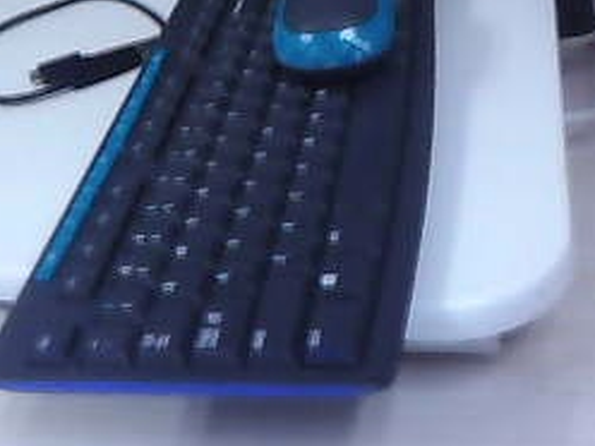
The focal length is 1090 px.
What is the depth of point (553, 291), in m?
0.394
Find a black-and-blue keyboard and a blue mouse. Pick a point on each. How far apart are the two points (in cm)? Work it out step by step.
Black-and-blue keyboard: pixel (231, 252), depth ≈ 39.7 cm
Blue mouse: pixel (337, 8), depth ≈ 48.1 cm
Offset across the image ≈ 10.8 cm
Depth offset = 48.1 − 39.7 = 8.4 cm
Straight-line distance = √(offset across the image² + depth offset²) = √(10.8² + 8.4²) = 13.7 cm
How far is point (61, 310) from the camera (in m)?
0.390
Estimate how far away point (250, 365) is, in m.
0.350
